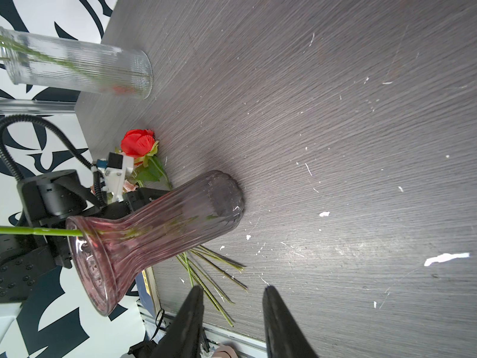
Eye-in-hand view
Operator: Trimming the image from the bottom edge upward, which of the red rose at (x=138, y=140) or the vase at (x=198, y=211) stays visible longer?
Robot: The red rose.
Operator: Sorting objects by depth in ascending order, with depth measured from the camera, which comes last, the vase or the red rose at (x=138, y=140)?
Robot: The red rose.
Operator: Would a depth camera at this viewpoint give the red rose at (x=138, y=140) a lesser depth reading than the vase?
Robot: No.
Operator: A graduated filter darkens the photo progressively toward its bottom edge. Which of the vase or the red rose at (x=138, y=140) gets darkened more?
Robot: The vase.
